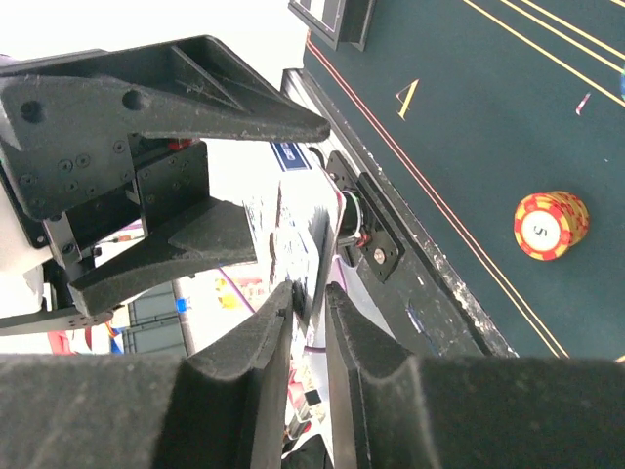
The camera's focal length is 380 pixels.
Question: How far is point <600, 26> from me, looking through this camera, in mm?
Answer: 229

Question: How far is point <308, 384> from me, looking through this camera, in mm?
Answer: 861

Question: How far is point <1, 249> from me, looking through this camera, in mm?
Answer: 163

Question: How far is point <17, 163> from me, looking through this camera, in mm?
Answer: 141

Question: How far is point <91, 236> from me, looking through this camera, in mm?
Answer: 193

Question: How far is point <382, 309> from me, looking through this camera, in mm?
Answer: 516

Question: Depth of point <97, 151> from the viewer, in mm?
Answer: 163

